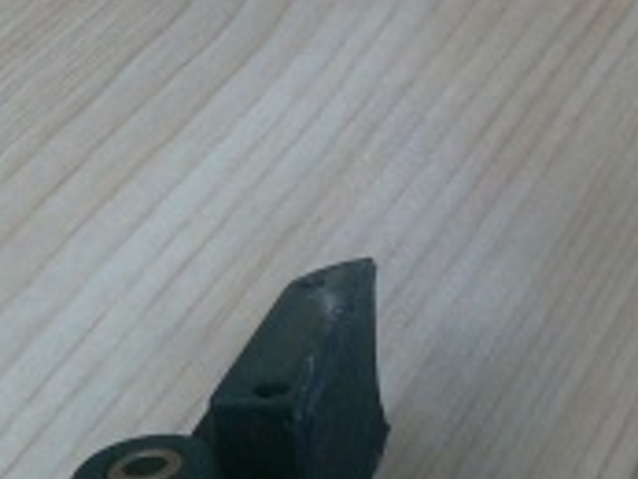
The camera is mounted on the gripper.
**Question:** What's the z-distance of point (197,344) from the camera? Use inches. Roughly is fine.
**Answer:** 5 in or so.

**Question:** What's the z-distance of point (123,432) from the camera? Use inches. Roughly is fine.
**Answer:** 5 in or so.

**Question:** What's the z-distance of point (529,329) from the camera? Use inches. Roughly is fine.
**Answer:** 4 in or so.

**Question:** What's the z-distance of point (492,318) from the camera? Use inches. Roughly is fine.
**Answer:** 5 in or so.

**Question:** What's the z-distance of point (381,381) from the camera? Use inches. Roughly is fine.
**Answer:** 5 in or so.

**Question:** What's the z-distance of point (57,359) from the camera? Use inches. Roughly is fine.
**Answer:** 5 in or so.

